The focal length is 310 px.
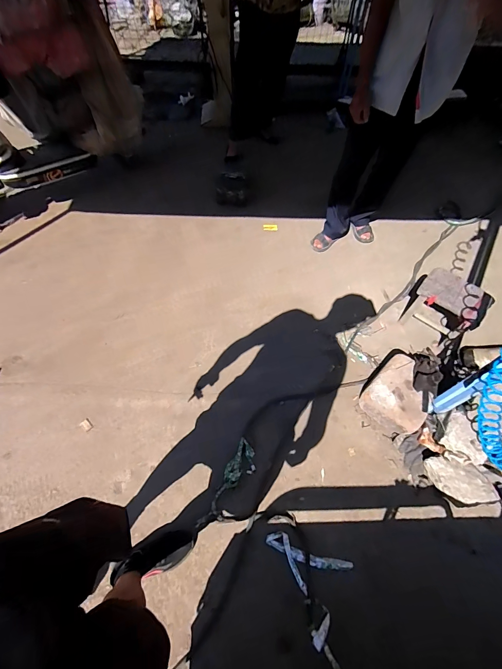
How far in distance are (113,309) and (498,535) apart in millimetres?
1781

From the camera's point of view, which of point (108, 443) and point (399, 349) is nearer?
point (108, 443)

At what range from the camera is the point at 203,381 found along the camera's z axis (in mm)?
1354

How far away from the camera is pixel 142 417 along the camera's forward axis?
1265 mm

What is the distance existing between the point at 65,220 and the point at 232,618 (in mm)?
2010

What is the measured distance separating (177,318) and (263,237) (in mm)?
735

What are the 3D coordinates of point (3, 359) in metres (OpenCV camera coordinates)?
(-1.088, 0.112, 1.348)

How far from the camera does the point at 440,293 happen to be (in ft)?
4.233

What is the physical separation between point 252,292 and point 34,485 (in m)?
1.222

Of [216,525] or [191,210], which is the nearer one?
[216,525]

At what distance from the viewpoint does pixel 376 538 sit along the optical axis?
1061mm

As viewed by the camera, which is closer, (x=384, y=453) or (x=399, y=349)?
(x=384, y=453)

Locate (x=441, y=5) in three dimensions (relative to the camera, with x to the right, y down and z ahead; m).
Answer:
(0.579, -1.000, 0.930)

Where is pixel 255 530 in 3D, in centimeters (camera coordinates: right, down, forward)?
(1.5, 68.6, 107.1)

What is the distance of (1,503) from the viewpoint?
1.075 metres

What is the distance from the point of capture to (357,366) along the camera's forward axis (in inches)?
54.87

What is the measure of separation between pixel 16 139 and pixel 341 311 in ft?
6.805

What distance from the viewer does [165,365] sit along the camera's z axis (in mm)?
1381

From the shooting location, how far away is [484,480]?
1.067 meters

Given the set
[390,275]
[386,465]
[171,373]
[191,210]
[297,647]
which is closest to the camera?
[297,647]

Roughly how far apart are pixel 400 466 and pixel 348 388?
0.349 m

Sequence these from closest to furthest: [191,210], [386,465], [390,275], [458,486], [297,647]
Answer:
[297,647], [458,486], [386,465], [390,275], [191,210]

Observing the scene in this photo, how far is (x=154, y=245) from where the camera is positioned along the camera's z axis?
1756 mm
